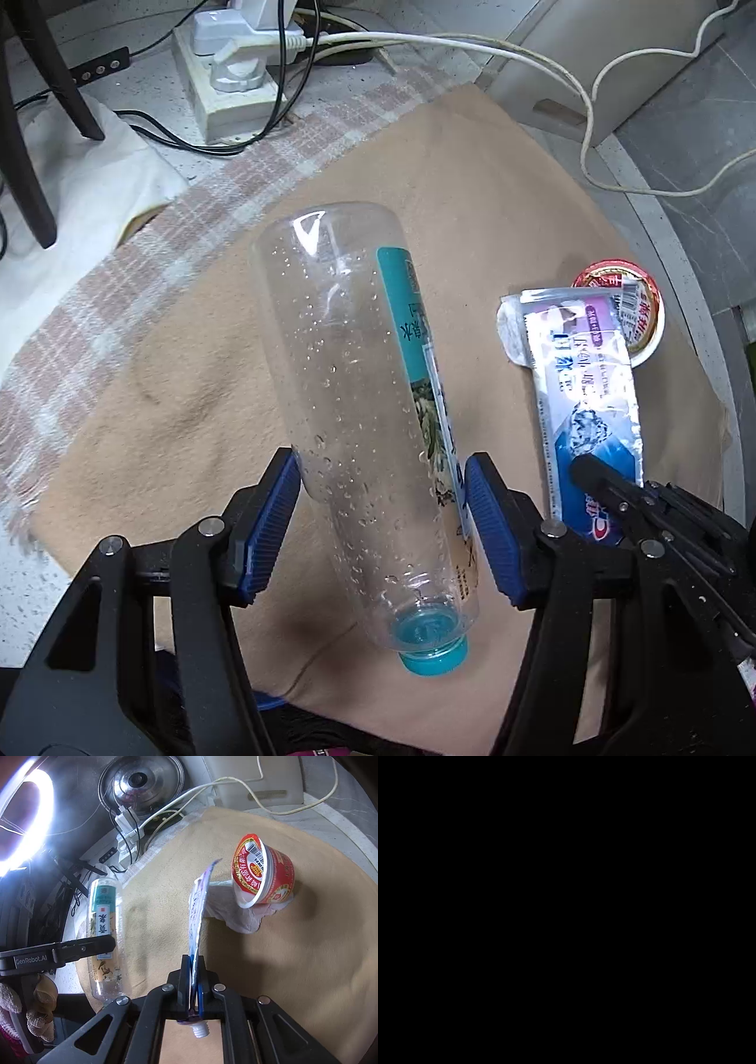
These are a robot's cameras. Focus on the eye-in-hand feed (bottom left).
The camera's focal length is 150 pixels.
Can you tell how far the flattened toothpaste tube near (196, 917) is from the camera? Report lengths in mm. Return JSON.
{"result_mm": 113}

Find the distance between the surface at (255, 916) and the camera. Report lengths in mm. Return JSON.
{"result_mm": 150}

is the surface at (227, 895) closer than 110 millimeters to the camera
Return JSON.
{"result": false}

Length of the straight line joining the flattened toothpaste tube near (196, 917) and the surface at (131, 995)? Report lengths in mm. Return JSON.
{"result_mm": 136}

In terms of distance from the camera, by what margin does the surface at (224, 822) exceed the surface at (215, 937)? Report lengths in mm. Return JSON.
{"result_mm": 89}

